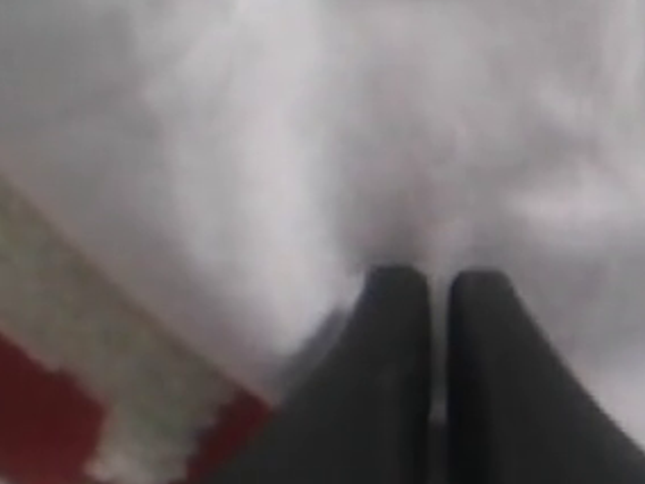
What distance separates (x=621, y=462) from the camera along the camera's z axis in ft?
0.260

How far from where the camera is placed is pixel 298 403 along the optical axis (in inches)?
3.55

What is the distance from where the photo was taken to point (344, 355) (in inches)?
3.85

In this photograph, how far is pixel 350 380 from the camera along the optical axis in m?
0.093

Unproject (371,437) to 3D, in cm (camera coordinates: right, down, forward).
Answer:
(0.4, 1.4, 8.4)

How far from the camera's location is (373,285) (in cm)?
11.3

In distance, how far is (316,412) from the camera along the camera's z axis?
0.088 meters

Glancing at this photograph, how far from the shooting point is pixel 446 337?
0.116 metres

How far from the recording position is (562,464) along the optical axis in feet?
0.259

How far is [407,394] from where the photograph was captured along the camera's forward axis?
0.093m
